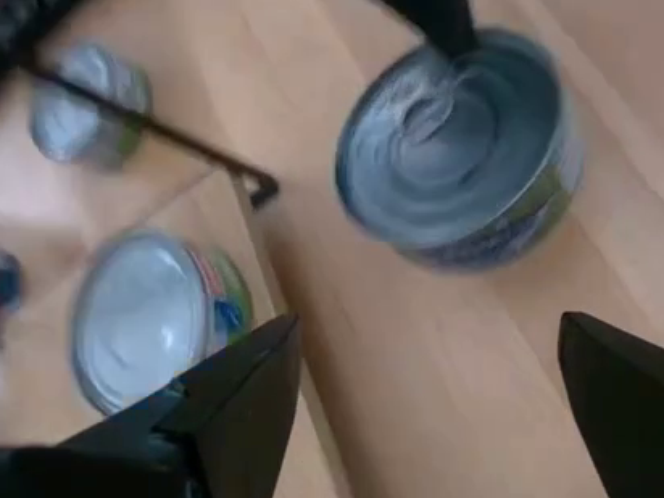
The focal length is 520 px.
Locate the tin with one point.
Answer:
[460, 144]

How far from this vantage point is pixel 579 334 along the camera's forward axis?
94mm

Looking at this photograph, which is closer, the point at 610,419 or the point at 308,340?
the point at 610,419

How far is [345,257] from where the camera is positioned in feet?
0.959

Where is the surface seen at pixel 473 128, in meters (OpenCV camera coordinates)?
(0.049, -0.042, 0.178)

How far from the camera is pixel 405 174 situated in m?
0.185

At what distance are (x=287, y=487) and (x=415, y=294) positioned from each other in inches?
4.25

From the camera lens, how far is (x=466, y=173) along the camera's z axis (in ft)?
0.566

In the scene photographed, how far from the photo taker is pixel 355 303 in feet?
0.933

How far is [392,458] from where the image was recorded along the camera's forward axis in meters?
0.259

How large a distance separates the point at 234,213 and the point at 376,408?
4.88 inches

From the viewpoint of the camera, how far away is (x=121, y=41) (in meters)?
0.432

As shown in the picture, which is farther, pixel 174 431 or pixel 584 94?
pixel 584 94

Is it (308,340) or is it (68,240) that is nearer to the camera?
(308,340)

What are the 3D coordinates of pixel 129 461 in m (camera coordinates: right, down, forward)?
(-0.018, 0.019, 0.048)

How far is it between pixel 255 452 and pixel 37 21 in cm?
47.6

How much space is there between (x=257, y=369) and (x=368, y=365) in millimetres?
202

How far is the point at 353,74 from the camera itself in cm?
31.1
